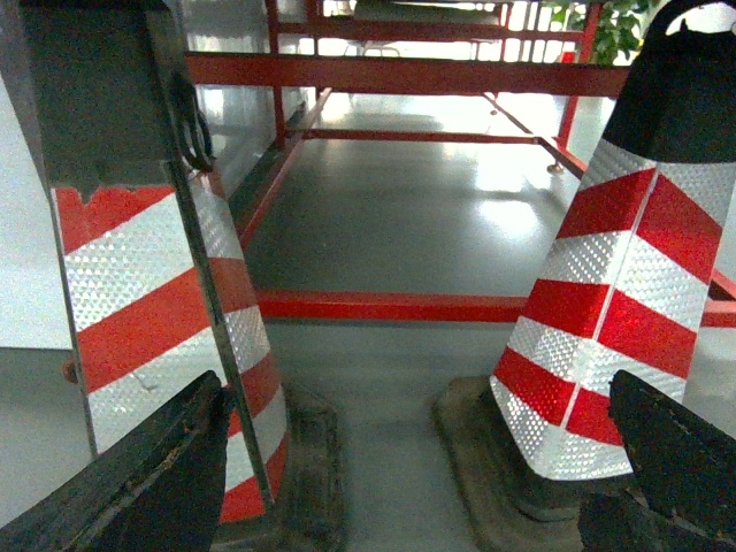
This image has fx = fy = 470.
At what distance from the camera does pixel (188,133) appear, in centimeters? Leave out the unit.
39.4
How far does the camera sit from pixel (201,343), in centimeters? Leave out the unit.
43.4
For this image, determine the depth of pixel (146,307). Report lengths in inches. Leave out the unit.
16.3
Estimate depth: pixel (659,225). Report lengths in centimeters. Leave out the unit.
47.3
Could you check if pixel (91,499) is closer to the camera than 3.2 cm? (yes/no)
no
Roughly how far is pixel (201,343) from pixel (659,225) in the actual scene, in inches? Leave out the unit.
18.4
